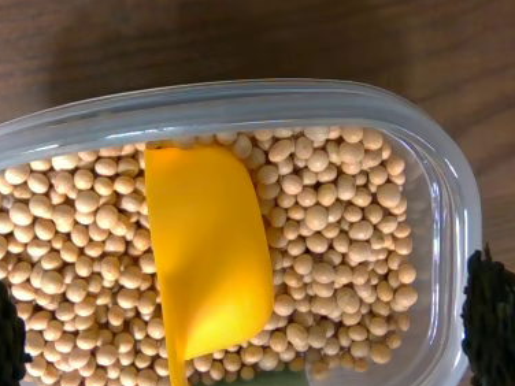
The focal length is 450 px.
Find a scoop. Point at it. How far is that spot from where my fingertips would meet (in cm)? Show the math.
Where the fingertips would meet: pixel (226, 318), depth ≈ 9.5 cm
Scoop: pixel (206, 218), depth ≈ 12.9 cm
Forward = object depth − fingertip depth = 12.9 − 9.5 = 3.4 cm
Right of the fingertips ≈ -0.6 cm
Down from the fingertips ≈ -1.6 cm
Total distance = √(forward² + right² + down²) = √(3.4² + (-0.6)² + (-1.6)²) = 3.8 cm
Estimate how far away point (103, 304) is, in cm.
14.6
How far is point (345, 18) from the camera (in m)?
0.176
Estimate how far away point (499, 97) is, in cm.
18.7
